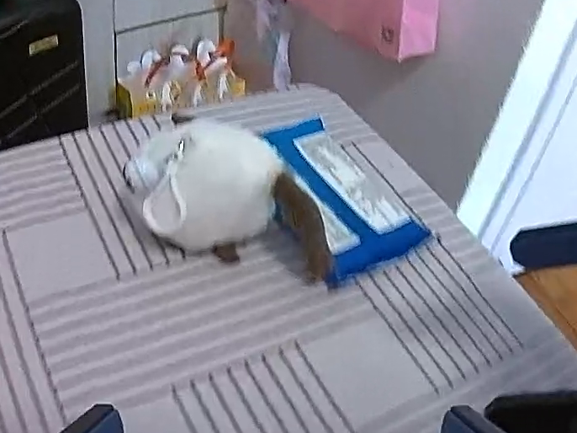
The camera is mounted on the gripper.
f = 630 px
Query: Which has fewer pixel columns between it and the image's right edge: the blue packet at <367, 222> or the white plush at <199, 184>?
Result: The blue packet.
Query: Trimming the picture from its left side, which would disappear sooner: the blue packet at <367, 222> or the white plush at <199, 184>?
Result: The white plush.
